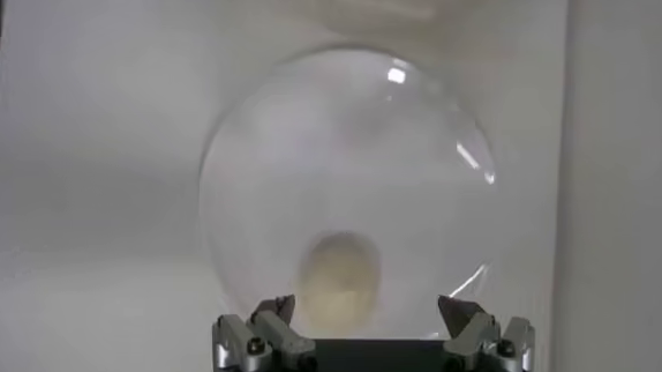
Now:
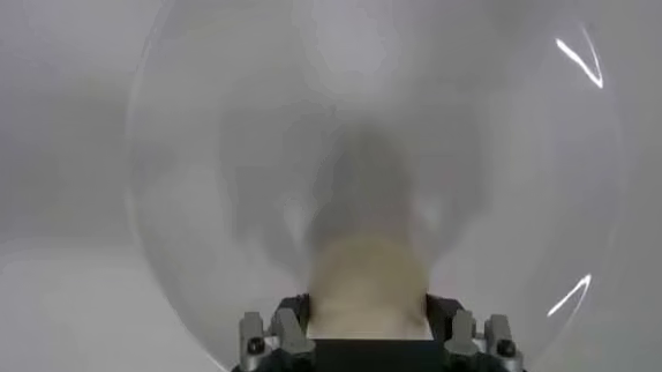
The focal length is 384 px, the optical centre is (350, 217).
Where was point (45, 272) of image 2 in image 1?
[134, 270]
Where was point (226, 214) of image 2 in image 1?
[249, 241]
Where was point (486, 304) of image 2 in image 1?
[408, 307]
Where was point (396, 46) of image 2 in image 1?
[359, 144]
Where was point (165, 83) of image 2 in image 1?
[220, 161]
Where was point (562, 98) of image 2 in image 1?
[460, 181]
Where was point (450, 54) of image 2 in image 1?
[392, 151]
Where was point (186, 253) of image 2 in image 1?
[223, 263]
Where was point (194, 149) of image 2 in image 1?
[233, 200]
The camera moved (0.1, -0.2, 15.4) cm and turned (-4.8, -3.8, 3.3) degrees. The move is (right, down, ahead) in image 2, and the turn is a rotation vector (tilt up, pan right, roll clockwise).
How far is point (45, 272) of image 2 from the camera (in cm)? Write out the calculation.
Match in image 1: (134, 270)
Lens distortion: small
Without the rotation = (134, 270) rotated by (4.8, 3.8, -3.3) degrees = (170, 247)
Parallax in x = 170 - 45 = 125 px
Pixels from centre = 170 - 350 = -180 px
Depth = (focal length × move right - pixels from centre × move ahead) / parallax = (384 × 0.1 - (-180) × 15.4) / 125 = (38.4 - (-2772)) / 125 = 2810.4 / 125 = 22.5 cm
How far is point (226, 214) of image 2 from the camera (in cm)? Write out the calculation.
Match in image 1: (249, 241)
Lens distortion: small
Without the rotation = (249, 241) rotated by (4.8, 3.8, -3.3) degrees = (277, 214)
Parallax in x = 277 - 226 = 51 px
Pixels from centre = 277 - 350 = -73 px
Depth = (focal length × move right - pixels from centre × move ahead) / parallax = (384 × 0.1 - (-73) × 15.4) / 51 = (38.4 - (-1124.2)) / 51 = 1162.6 / 51 = 22.8 cm
